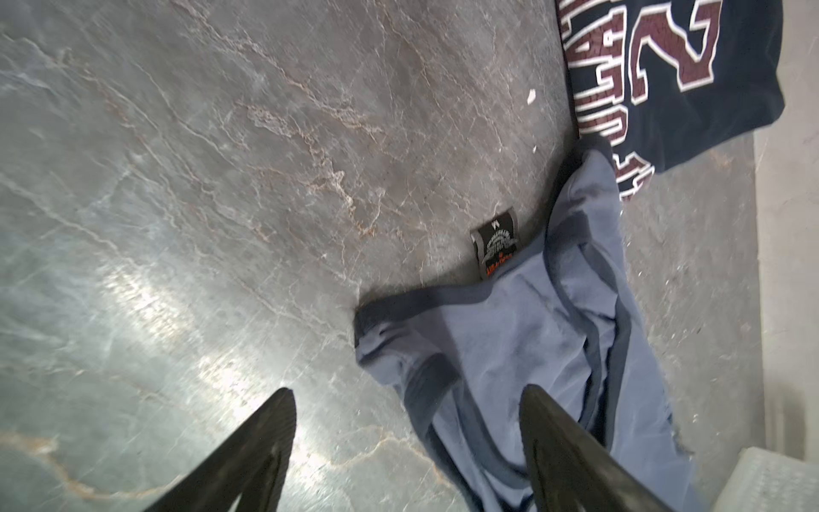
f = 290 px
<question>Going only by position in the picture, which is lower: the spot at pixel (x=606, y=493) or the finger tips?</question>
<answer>The spot at pixel (x=606, y=493)</answer>
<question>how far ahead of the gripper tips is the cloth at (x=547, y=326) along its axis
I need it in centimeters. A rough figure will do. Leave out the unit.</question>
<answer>13</answer>
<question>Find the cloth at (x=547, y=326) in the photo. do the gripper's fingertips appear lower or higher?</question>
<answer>Lower</answer>
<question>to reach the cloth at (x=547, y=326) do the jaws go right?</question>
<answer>Yes</answer>
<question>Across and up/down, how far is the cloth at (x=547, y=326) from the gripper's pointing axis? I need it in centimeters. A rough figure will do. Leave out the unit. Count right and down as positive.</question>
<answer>[12, 8]</answer>
